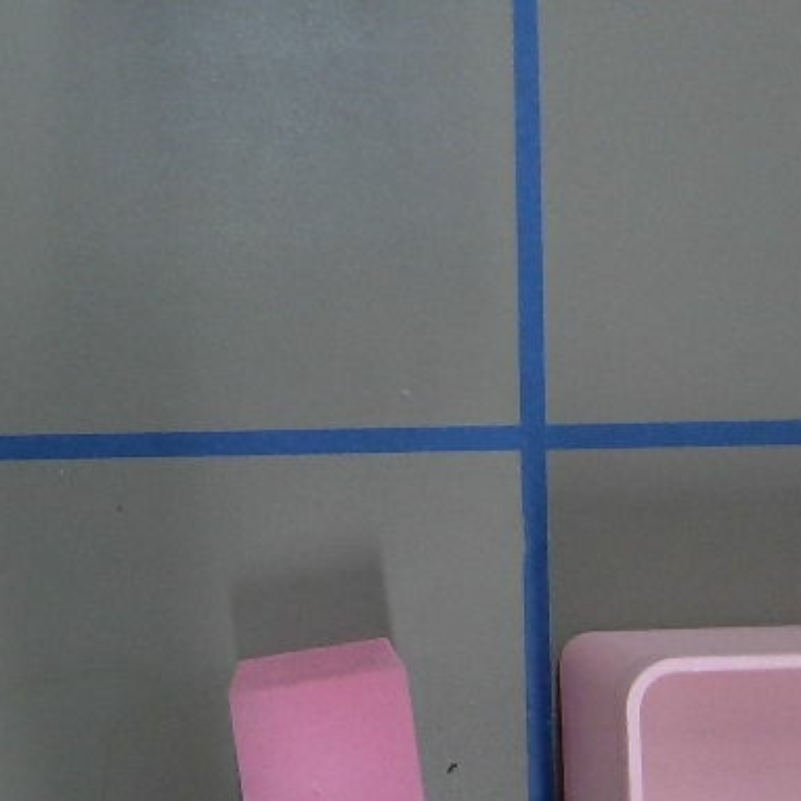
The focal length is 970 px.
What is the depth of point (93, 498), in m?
0.387
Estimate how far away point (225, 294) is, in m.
0.389
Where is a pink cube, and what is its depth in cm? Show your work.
Pixel: (326, 728)
Edges: (239, 766), (416, 739)
Size in the image = √((416 − 239)² + (766 − 739)²) = 179 px
True size ≈ 5.8 cm
Depth = focal length × true size / size in the image = 970 × 5.8 / 179 = 31.4 cm
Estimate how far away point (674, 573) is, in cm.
38.1
